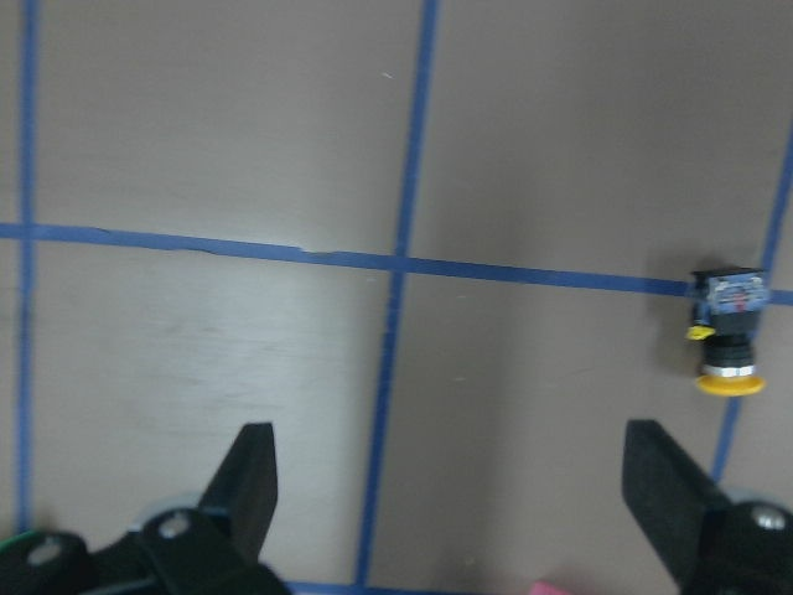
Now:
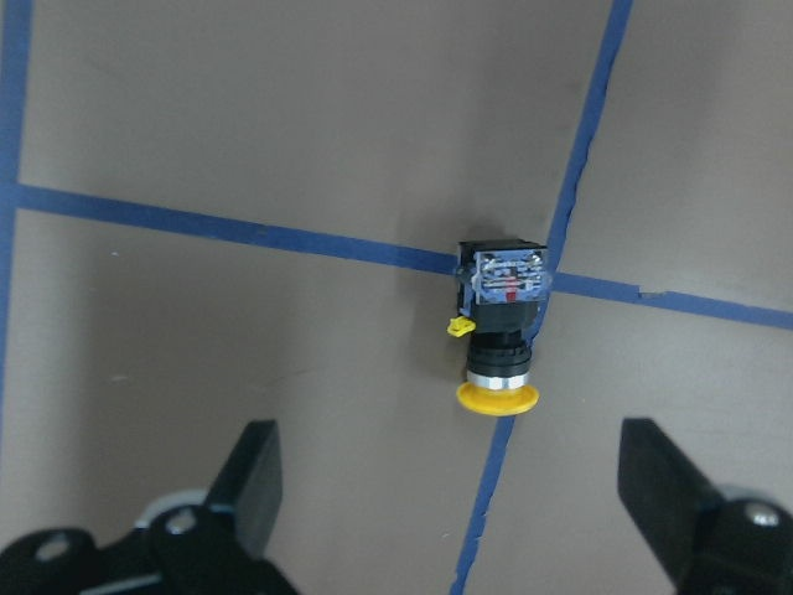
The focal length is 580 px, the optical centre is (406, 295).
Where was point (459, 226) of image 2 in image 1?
[689, 260]
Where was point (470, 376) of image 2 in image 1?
[706, 369]
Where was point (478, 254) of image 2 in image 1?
[712, 279]
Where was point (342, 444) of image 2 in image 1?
[608, 423]
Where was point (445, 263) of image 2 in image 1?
[680, 288]
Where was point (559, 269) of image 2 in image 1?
[769, 287]
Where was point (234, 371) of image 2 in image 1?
[534, 370]
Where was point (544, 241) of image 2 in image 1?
[759, 266]
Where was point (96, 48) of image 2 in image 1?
[454, 170]
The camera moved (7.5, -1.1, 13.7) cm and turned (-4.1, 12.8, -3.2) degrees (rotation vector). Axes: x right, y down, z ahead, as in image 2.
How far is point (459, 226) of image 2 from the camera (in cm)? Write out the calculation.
In image 1: (689, 260)
Lens distortion: small
Corrected for the turn = (689, 260) rotated by (4.1, -12.8, 3.2) degrees = (546, 234)
Parallax in x = 546 - 459 = 87 px
Pixels from centre = 546 - 406 = 140 px
Depth = (focal length * move right - pixels from centre * move ahead) / parallax = (580 * 7.5 - 140 * 13.7) / 87 = (4350 - 1918) / 87 = 2432 / 87 = 28.0 cm
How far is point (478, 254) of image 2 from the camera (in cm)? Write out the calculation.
In image 1: (712, 279)
Lens distortion: small
Corrected for the turn = (712, 279) rotated by (4.1, -12.8, 3.2) degrees = (564, 253)
Parallax in x = 564 - 478 = 86 px
Pixels from centre = 564 - 406 = 158 px
Depth = (focal length * move right - pixels from centre * move ahead) / parallax = (580 * 7.5 - 158 * 13.7) / 86 = (4350 - 2164.6) / 86 = 2185.4 / 86 = 25.4 cm
